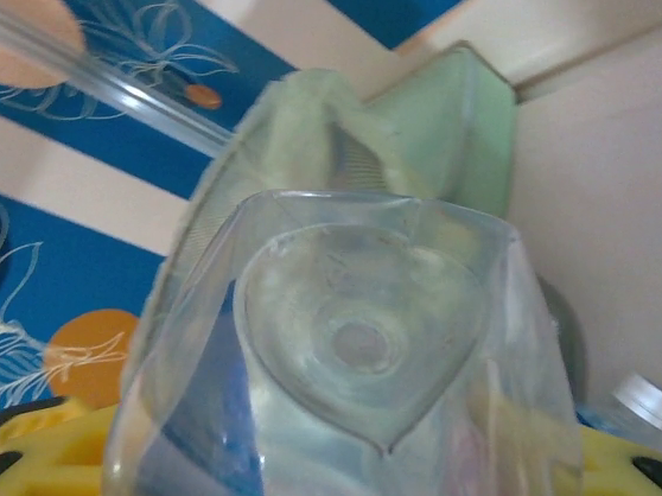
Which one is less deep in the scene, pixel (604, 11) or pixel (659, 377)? pixel (659, 377)
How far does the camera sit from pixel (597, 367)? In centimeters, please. 36.9
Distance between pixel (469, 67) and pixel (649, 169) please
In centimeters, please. 20.7
